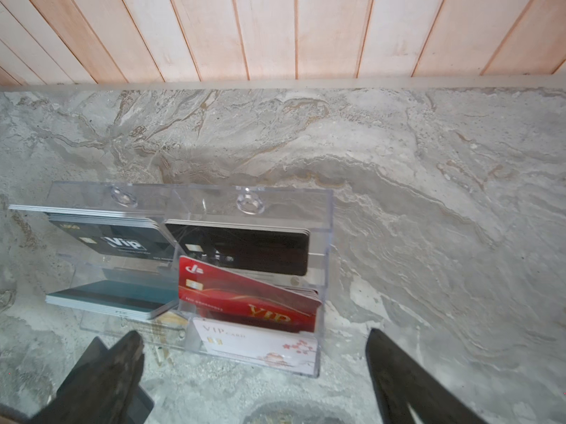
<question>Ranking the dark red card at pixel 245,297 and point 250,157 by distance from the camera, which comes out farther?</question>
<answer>point 250,157</answer>
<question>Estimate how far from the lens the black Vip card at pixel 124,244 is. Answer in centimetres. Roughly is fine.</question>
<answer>16 cm</answer>
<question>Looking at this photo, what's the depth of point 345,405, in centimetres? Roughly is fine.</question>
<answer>18 cm</answer>
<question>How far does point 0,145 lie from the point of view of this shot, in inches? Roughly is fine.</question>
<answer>12 in</answer>
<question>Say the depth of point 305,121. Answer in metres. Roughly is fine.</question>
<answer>0.28 m</answer>
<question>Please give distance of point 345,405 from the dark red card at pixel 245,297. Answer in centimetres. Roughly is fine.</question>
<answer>11 cm</answer>
